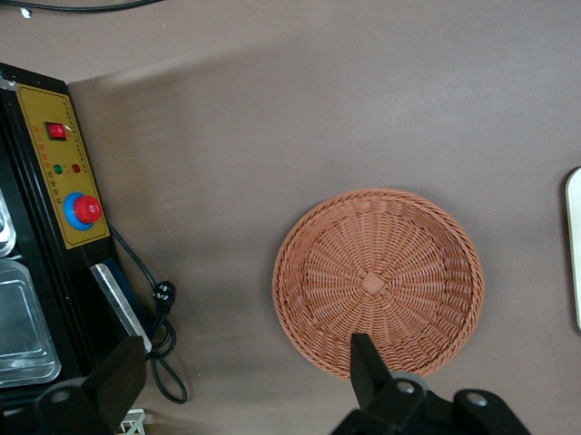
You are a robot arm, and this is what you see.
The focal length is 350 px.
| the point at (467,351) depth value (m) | 0.553 |
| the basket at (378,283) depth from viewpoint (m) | 0.541 |
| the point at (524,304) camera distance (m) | 0.531 |
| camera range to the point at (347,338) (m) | 0.558 |
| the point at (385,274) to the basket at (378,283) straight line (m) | 0.018 |
